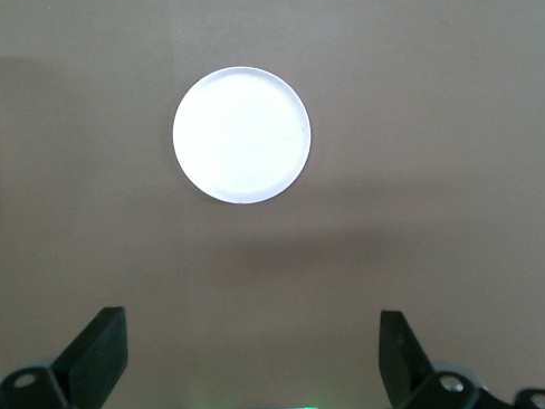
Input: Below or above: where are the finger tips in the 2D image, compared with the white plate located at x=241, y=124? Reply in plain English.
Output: The finger tips appear below the white plate located at x=241, y=124 in the 2D image.
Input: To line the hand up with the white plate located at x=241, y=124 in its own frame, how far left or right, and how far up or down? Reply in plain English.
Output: The in-plane displacement from the gripper axis to the white plate located at x=241, y=124 amounts to 4.5 cm to the left and 6.1 cm up.
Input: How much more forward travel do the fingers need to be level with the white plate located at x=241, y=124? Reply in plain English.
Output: Measured along the approach axis, the fingertips are short of the white plate located at x=241, y=124 by 44.3 cm.
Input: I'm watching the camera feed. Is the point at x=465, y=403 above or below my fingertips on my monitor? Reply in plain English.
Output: In the picture, the point at x=465, y=403 is below the fingertips.
